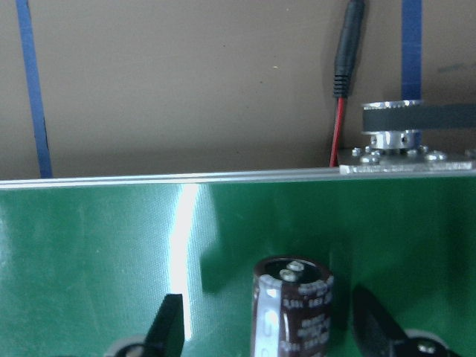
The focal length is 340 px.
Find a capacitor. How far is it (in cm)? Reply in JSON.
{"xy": [294, 309], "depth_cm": 11.8}
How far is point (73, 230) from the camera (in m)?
0.171
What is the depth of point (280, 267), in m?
0.136
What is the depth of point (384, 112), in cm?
15.1
